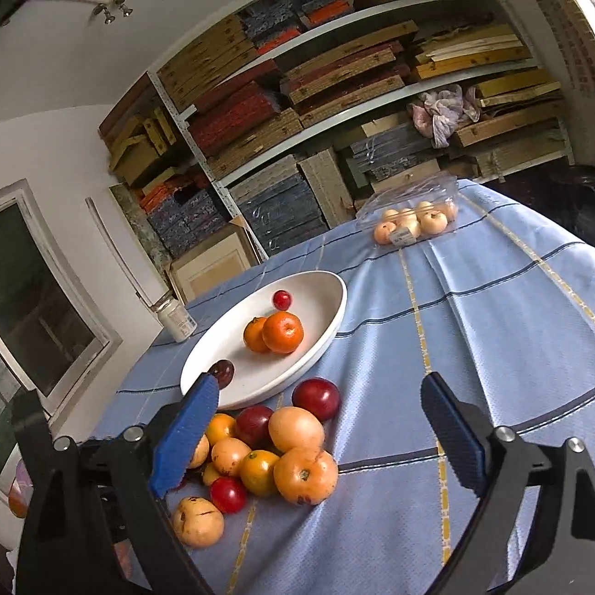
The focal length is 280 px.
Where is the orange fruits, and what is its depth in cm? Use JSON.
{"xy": [305, 476], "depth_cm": 16.0}
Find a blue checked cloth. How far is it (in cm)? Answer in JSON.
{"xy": [506, 321], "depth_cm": 21.1}
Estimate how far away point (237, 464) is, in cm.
19.6
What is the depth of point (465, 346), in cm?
21.9
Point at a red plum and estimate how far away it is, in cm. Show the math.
Position in the image: (317, 397)
Edge pixels: (298, 385), (339, 409)
Size in the image = sqrt((339 - 298)^2 + (409 - 385)^2) = 48 px
True size: about 4.0 cm
Distance = focal length * true size / size in the image = 280 * 4.0 / 48 = 23.3 cm
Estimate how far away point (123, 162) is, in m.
1.340
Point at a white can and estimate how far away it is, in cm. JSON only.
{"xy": [177, 316], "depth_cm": 55.5}
